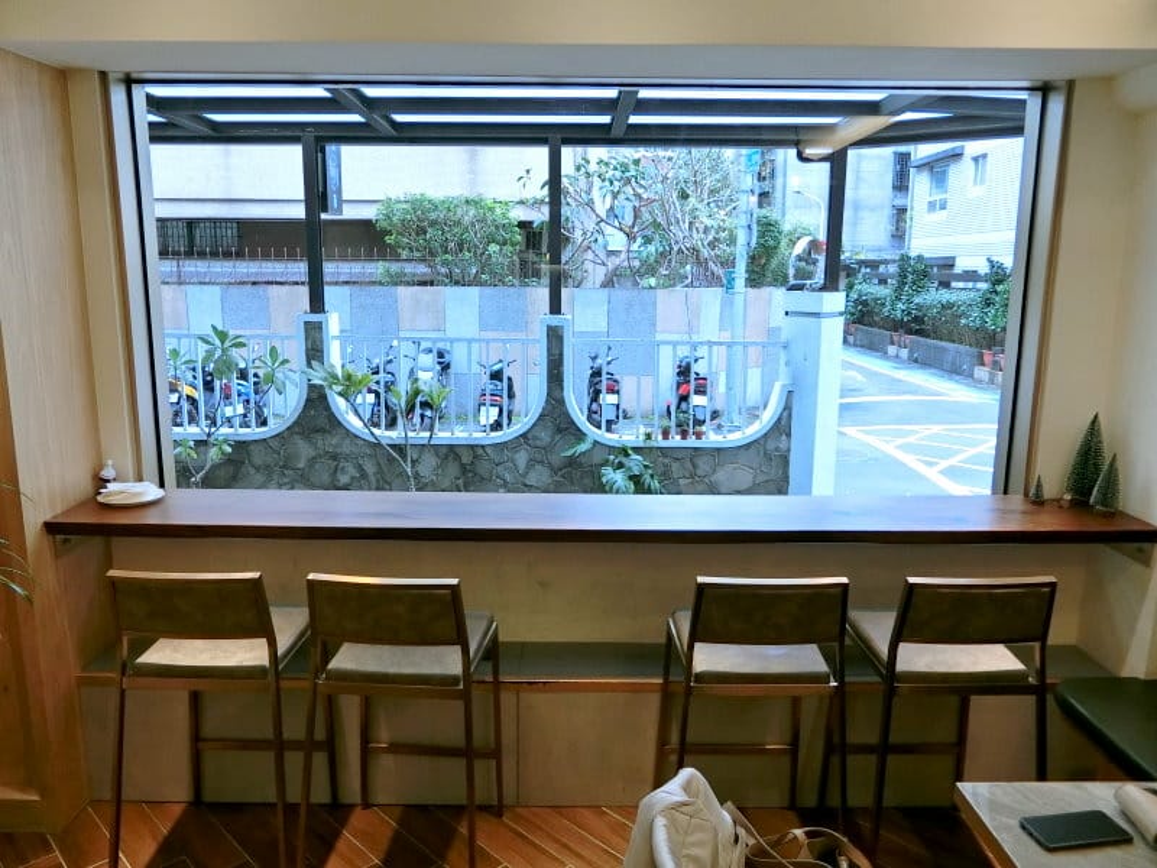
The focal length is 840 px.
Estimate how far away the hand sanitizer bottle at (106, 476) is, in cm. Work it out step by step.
Edges: (106, 459), (106, 488)
Physical span ≈ 9.6 cm
Span in the image = 488 - 459 = 29 px
Depth = focal length × physical span / span in the image = 840 × 9.6 / 29 = 278.1 cm
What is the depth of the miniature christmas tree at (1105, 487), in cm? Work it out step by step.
Edges: (1113, 453), (1106, 512)
Physical span ≈ 18.6 cm
Span in the image = √((1113 - 1106)² + (512 - 453)²) = 59 px
Depth = focal length × physical span / span in the image = 840 × 18.6 / 59 = 264.8 cm
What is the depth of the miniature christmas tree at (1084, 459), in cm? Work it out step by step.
Edges: (1100, 419), (1068, 500)
Physical span ≈ 28.4 cm
Span in the image = √((1100 - 1068)² + (500 - 419)²) = 87 px
Depth = focal length × physical span / span in the image = 840 × 28.4 / 87 = 274.2 cm
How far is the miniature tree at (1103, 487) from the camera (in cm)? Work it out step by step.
Edges: (1114, 453), (1108, 512)
Physical span ≈ 18.6 cm
Span in the image = √((1114 - 1108)² + (512 - 453)²) = 59 px
Depth = focal length × physical span / span in the image = 840 × 18.6 / 59 = 264.8 cm
